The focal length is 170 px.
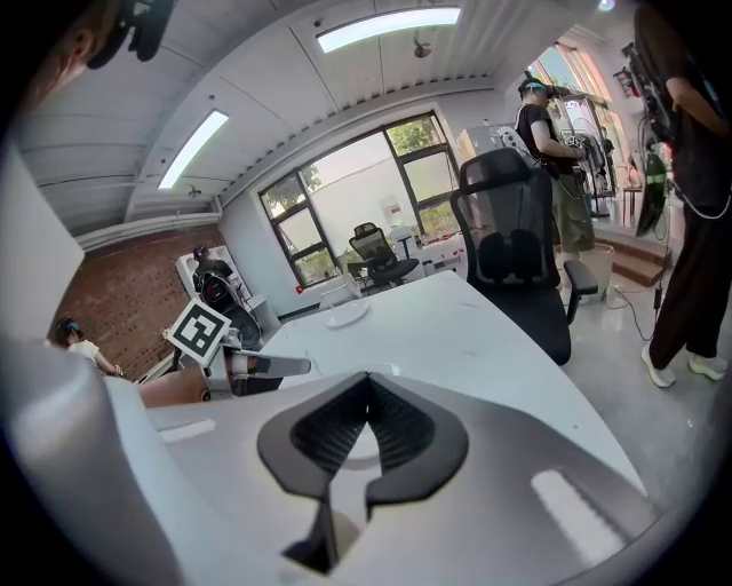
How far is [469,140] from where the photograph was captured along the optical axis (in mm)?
1683

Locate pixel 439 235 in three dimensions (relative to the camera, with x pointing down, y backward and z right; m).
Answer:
(-0.891, -2.823, 1.218)

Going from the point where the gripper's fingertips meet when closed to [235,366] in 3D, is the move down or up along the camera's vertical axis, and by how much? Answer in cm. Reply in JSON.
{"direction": "down", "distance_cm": 4.7}

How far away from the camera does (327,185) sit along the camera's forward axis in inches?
109.93

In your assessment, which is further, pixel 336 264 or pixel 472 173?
pixel 336 264

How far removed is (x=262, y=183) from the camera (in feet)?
8.569

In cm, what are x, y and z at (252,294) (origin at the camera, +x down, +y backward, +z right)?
(17.8, -328.9, -251.8)

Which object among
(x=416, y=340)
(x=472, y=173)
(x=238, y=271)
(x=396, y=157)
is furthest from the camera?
(x=238, y=271)

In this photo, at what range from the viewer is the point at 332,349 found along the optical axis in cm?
39.7

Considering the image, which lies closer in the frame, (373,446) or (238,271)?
(373,446)

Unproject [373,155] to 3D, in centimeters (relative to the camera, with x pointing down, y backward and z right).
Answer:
(-222.8, -252.2, 6.3)

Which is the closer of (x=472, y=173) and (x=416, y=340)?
(x=416, y=340)

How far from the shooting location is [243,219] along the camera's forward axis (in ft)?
9.213

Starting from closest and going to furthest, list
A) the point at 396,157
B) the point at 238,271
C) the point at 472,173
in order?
the point at 472,173 → the point at 396,157 → the point at 238,271

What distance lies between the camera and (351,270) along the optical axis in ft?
7.414

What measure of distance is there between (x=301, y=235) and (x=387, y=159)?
2.081 meters

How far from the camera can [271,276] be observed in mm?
3168

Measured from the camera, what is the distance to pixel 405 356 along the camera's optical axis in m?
0.290

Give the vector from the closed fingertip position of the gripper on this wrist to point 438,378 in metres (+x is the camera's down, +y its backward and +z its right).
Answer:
(0.080, -0.116, 0.106)

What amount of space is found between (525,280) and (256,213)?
3.810 meters

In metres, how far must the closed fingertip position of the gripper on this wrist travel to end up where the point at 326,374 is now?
0.259

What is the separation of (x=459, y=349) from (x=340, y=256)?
307.4 centimetres

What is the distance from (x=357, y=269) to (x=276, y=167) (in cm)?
234.8

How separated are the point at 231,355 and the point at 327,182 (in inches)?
129.63

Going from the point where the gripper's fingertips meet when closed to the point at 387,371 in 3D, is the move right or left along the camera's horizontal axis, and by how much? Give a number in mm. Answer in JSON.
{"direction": "right", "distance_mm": 36}

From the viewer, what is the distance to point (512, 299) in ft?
2.356

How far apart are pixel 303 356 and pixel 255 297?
3.309m
